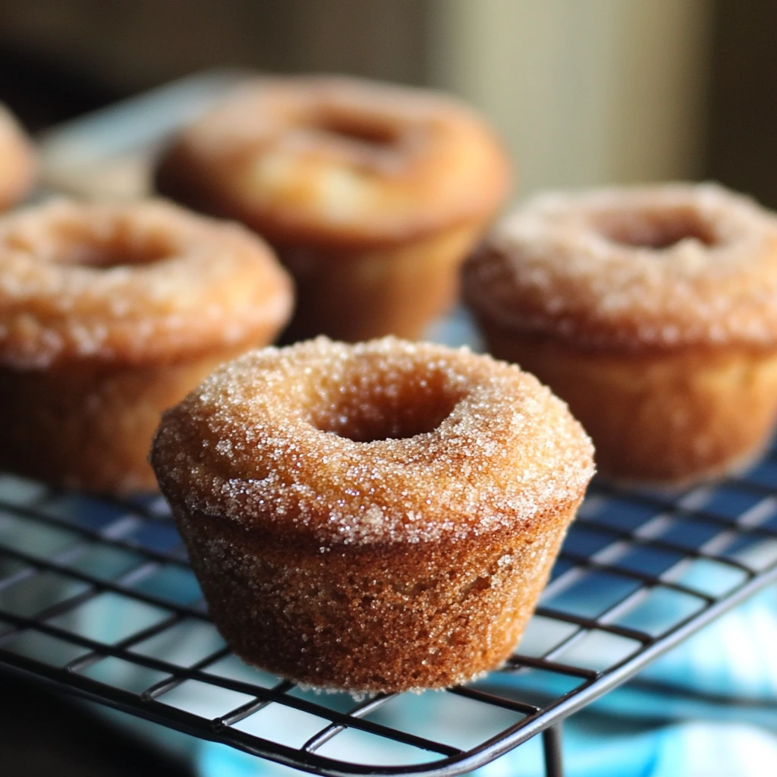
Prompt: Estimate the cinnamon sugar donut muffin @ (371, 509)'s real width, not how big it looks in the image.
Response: Around 66 mm

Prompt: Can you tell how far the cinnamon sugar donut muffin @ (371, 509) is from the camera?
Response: Around 269 mm

